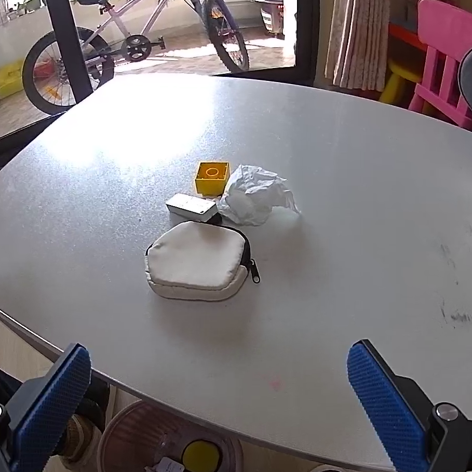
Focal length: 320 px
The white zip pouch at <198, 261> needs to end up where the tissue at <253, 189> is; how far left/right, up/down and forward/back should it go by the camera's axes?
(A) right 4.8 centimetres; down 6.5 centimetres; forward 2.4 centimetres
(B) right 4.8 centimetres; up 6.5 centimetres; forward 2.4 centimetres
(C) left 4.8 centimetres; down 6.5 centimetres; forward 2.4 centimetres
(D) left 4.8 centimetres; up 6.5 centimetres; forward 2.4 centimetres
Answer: (B) right 4.8 centimetres; up 6.5 centimetres; forward 2.4 centimetres
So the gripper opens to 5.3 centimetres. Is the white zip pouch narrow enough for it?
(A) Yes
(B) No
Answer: (B) No
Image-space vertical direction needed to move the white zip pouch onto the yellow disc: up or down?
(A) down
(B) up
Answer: (A) down
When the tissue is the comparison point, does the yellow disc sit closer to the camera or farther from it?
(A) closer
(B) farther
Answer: (B) farther
